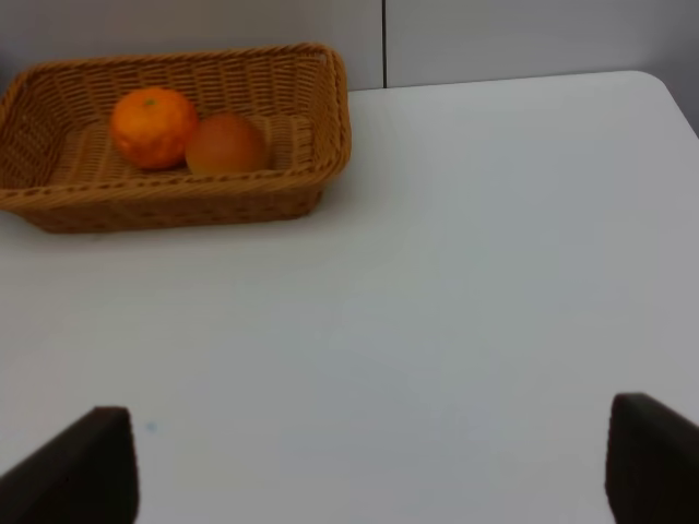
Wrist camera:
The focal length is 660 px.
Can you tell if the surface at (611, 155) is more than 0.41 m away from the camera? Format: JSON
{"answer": true}

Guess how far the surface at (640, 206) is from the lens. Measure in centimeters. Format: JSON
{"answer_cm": 53.5}

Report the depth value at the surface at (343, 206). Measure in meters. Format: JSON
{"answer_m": 0.561}

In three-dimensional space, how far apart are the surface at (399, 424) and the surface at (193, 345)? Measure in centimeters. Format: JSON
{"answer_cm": 15.8}

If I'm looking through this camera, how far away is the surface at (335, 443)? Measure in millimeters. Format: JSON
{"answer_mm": 410}

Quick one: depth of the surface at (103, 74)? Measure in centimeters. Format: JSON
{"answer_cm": 61.0}

